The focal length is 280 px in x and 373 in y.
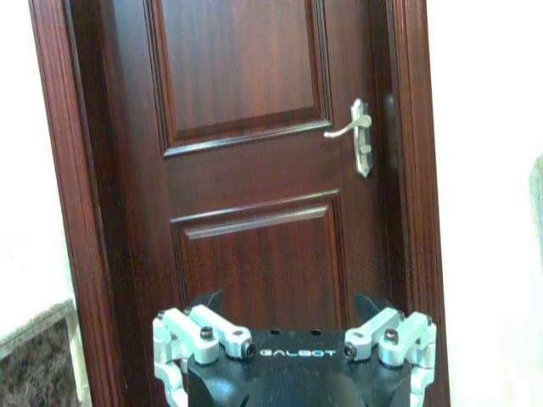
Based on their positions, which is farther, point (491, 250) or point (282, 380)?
point (491, 250)

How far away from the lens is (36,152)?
63.0 centimetres

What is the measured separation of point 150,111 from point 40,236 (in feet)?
1.09

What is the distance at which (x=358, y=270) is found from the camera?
2.432ft

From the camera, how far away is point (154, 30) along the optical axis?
2.329 feet

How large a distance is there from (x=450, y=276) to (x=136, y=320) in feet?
2.59

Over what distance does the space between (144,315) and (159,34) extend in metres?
0.56

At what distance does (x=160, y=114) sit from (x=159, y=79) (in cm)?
6.7

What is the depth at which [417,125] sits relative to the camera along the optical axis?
1.974 ft

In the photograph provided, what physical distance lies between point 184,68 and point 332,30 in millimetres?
388

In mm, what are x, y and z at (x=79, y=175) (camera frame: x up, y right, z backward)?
(51, -441, -620)

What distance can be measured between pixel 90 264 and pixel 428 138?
78.4 cm

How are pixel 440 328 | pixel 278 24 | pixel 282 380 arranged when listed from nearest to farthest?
1. pixel 282 380
2. pixel 440 328
3. pixel 278 24

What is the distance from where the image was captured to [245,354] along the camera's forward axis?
13.2cm

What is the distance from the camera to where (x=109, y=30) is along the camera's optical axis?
27.88 inches

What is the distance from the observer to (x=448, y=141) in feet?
2.04

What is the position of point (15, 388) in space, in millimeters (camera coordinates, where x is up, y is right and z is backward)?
(-249, -471, -503)

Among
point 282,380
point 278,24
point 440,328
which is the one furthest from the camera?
point 278,24

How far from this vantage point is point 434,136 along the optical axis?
0.60 metres

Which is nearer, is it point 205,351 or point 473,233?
point 205,351

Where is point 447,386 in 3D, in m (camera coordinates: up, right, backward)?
(-0.303, 0.386, -0.616)

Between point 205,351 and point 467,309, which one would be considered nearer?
point 205,351

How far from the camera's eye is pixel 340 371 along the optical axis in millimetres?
121
